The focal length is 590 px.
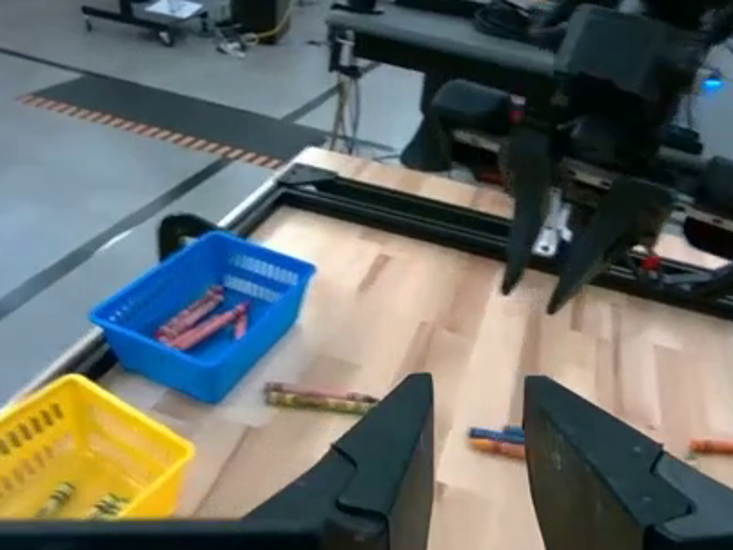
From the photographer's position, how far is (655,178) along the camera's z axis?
28.7cm

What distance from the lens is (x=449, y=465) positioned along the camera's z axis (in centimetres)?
43.1

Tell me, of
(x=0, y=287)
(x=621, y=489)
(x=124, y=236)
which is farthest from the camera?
(x=124, y=236)

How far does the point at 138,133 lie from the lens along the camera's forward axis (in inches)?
115.03

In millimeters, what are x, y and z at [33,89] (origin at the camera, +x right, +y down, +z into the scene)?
(-1694, -945, 3225)

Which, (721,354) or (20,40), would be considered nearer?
(721,354)

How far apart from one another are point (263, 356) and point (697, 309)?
47.1 cm

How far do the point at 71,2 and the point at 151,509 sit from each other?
520.7cm

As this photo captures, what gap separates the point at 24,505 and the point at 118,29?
4501 millimetres

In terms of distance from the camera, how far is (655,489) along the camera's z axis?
0.199 feet

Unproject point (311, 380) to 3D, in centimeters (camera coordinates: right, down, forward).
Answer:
(-4.5, 8.8, 49.4)

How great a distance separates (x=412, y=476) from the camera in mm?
70

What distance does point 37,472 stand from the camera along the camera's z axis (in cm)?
39.2

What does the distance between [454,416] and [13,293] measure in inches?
71.40

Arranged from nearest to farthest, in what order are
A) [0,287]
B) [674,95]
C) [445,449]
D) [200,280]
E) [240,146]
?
[674,95], [445,449], [200,280], [0,287], [240,146]

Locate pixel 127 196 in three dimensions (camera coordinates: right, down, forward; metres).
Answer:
(-0.927, -0.303, 2.421)

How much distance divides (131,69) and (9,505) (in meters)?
3.67

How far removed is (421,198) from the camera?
2.443 ft

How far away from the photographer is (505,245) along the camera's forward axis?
66.3 cm

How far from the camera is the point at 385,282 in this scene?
2.036ft

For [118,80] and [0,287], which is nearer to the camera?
[0,287]

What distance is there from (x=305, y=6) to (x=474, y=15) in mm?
4547

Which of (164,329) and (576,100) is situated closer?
(576,100)
